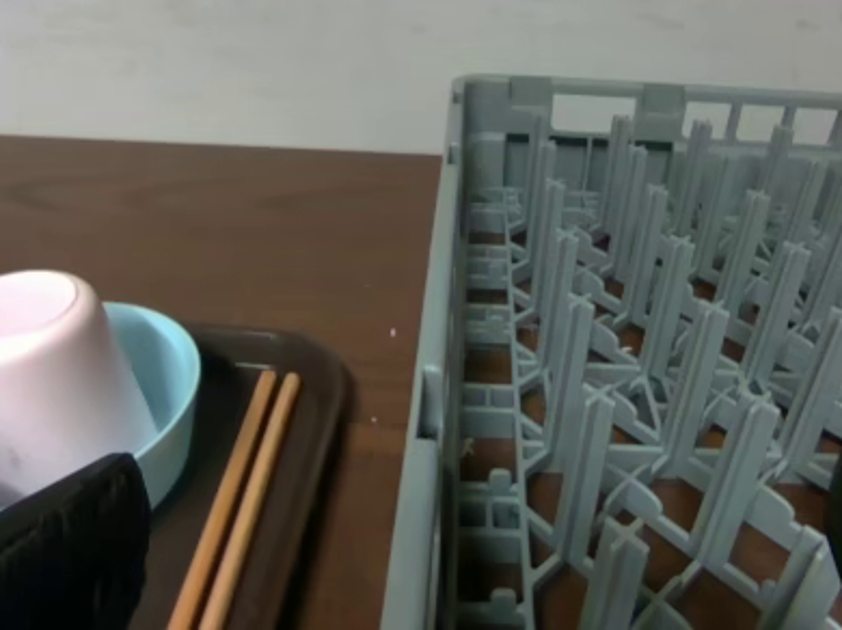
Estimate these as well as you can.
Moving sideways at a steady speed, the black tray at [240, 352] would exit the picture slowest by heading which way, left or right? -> Right
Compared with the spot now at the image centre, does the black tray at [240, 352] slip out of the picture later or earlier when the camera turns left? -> Later
